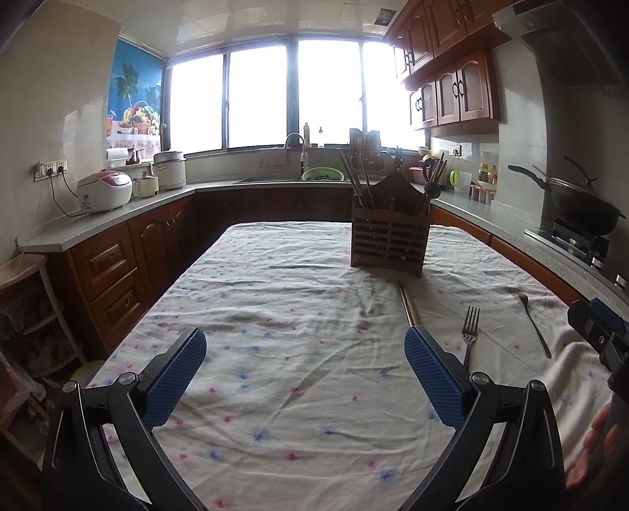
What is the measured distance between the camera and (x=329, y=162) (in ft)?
6.293

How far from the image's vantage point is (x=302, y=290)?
38.0cm

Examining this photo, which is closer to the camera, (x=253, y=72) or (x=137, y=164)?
(x=137, y=164)

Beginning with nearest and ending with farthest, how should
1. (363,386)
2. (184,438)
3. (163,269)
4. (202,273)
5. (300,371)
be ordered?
(184,438) → (363,386) → (300,371) → (202,273) → (163,269)

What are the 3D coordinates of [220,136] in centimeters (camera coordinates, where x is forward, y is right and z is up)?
(206.1, -80.2, 117.8)

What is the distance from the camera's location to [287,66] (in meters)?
1.773

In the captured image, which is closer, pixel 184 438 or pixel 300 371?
pixel 184 438

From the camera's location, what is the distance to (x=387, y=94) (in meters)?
1.841

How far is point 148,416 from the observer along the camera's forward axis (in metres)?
0.053

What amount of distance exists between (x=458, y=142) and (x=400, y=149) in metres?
0.504

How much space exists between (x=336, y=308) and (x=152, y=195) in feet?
4.858

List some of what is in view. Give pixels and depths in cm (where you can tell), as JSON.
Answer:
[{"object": "chopsticks", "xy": [409, 303], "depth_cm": 33.4}, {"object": "stove", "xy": [571, 241]}, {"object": "white flowered cloth", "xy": [275, 315], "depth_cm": 32.0}, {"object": "fork", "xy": [470, 334], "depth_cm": 25.7}, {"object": "grey counter", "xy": [118, 212]}, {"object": "small shelf", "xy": [28, 299]}]

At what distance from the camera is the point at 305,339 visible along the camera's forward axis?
0.895 ft

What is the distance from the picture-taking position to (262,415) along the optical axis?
7.04 inches

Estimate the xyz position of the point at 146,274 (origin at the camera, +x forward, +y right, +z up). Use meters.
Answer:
(1.056, -0.795, -0.084)

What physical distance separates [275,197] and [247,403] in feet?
4.754

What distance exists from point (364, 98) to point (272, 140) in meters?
0.964

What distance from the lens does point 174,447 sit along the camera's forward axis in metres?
0.134
